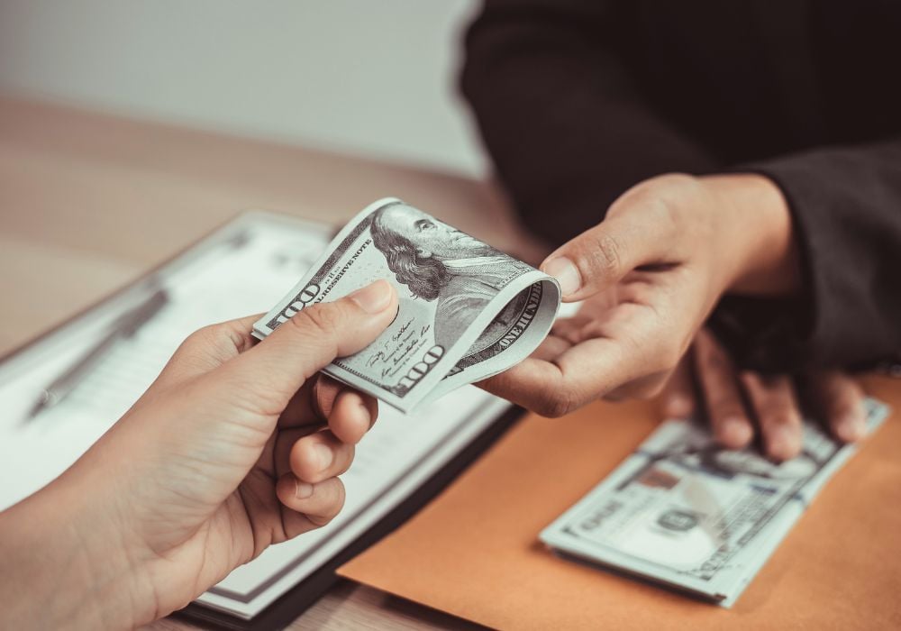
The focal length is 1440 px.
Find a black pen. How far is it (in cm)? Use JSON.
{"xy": [97, 352], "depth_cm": 71.8}
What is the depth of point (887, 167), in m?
0.673
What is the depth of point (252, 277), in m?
0.794
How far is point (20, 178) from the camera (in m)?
0.952
